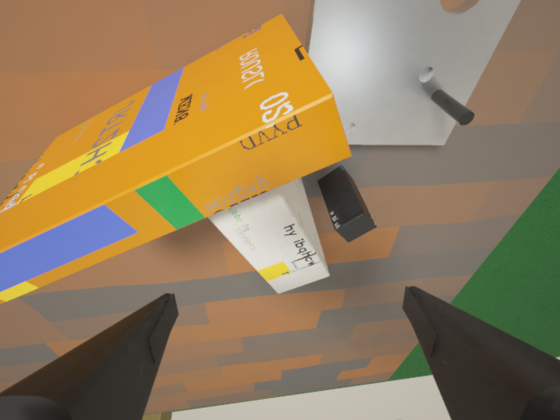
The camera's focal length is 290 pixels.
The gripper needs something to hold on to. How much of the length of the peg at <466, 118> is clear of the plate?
~0.033 m
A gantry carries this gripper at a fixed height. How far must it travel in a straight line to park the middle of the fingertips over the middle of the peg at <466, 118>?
~0.122 m
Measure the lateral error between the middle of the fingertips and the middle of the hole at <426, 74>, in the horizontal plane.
~0.112 m
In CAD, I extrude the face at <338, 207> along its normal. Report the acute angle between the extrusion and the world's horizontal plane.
~0 deg
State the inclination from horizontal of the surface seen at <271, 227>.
~0 deg
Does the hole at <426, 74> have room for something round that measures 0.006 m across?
yes
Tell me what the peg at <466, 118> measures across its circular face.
~0.009 m
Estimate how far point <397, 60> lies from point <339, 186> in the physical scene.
~0.091 m
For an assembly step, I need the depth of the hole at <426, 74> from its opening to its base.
~0.005 m
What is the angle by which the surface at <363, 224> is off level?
~0 deg
